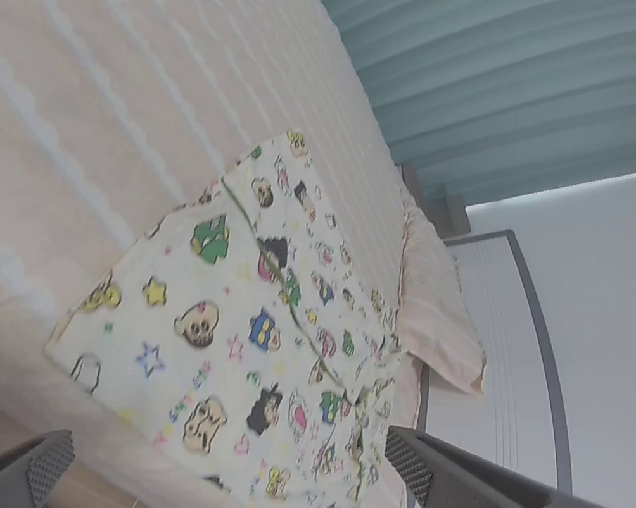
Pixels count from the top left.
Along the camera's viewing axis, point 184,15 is 32.5cm out.
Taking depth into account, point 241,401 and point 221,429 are 3.4cm apart.
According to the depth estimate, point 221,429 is 25.1cm from the camera.
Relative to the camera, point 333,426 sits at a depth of 43.4cm.
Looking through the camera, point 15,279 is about 13.0cm away.
